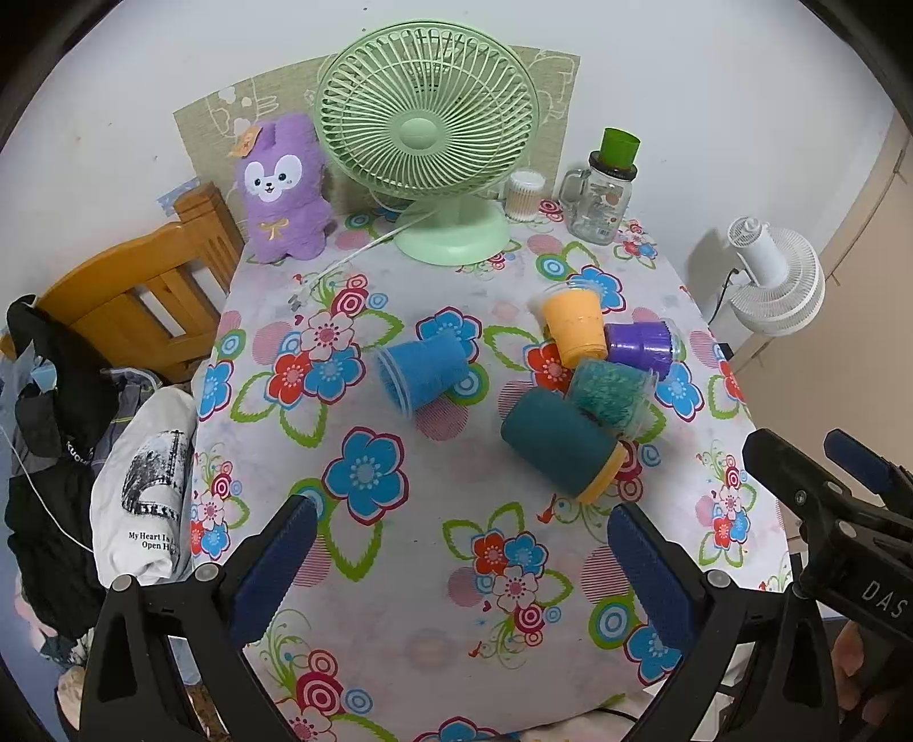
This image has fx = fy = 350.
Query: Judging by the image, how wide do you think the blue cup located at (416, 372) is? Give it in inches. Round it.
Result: 2 in.
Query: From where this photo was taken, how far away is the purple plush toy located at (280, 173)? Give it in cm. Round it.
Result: 35 cm.
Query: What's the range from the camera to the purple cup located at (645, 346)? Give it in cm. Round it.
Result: 33 cm.
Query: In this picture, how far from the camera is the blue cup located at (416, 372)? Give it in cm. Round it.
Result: 31 cm.
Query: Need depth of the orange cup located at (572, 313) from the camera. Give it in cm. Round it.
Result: 35 cm.
